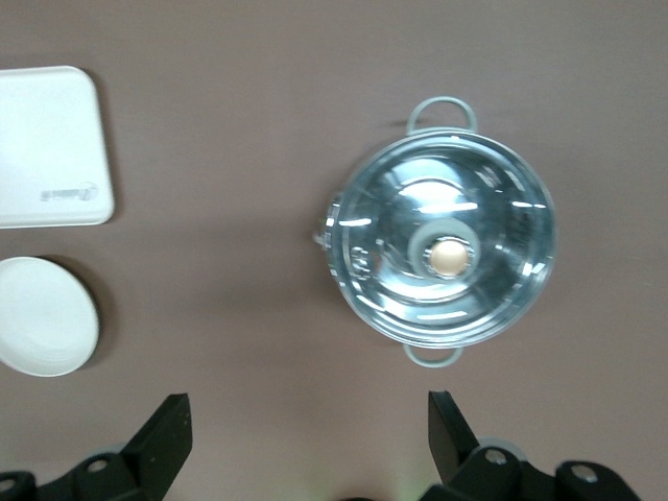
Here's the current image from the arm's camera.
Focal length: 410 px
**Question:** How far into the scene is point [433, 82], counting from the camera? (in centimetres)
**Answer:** ~52.3 centimetres

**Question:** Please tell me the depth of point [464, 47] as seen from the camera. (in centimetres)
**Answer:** ~51.1 centimetres

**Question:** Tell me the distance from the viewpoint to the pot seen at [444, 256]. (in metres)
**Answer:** ~0.390 metres

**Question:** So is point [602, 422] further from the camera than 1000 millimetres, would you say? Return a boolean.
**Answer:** false

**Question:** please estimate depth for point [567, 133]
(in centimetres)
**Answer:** ~52.1 centimetres

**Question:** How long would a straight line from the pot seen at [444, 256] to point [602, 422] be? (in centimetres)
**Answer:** ~44.3 centimetres

